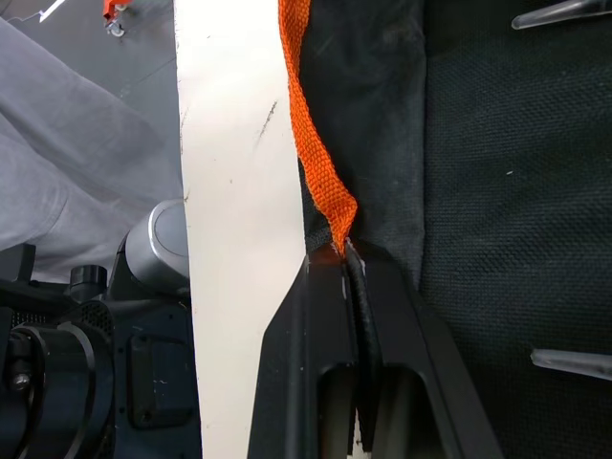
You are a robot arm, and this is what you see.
<question>Who's closer to the camera, the surface at column 85, row 408 or the surface at column 445, row 97?</question>
<answer>The surface at column 445, row 97</answer>
<question>Who's closer to the camera, the surface at column 66, row 436 or the surface at column 445, row 187?</question>
<answer>The surface at column 445, row 187</answer>
<question>Who's closer to the camera, the surface at column 60, row 382 or the surface at column 479, row 135?</question>
<answer>The surface at column 479, row 135</answer>
<question>Find the real distance, not the image one, between the surface at column 66, row 436 and the surface at column 479, row 135.</question>
<answer>21.4 cm</answer>
<question>Camera-to-surface at column 98, row 95 range?</question>
<answer>67.9 cm</answer>
